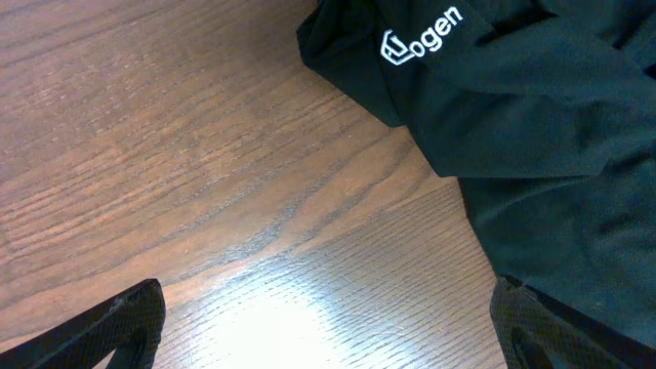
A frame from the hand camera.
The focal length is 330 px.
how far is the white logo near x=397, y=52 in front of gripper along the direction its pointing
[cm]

14.4 centimeters

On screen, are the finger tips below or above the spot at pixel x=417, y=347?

above

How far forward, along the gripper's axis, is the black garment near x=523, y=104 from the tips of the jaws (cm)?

13.8 centimeters

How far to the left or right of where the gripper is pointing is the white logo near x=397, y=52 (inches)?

right 1.7 inches

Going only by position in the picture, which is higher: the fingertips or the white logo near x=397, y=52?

the white logo near x=397, y=52

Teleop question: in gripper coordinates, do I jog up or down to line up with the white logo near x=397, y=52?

up

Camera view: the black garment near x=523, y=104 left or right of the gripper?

right

